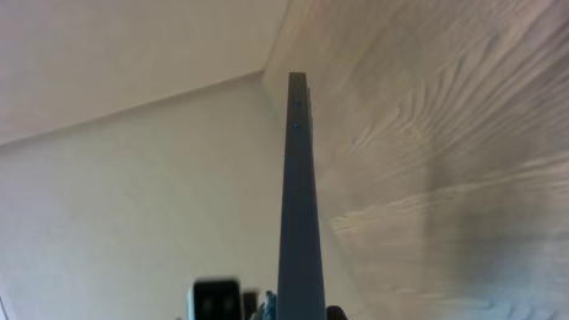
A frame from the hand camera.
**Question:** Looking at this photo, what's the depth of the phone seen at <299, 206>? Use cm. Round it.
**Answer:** around 9 centimetres

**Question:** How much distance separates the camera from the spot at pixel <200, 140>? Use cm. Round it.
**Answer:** around 94 centimetres

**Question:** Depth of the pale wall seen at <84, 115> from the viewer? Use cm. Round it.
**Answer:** around 80 centimetres

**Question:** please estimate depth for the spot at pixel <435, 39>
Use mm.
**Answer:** around 411 millimetres

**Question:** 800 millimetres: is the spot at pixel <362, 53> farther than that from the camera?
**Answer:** no

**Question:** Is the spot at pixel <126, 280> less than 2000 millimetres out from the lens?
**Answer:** yes

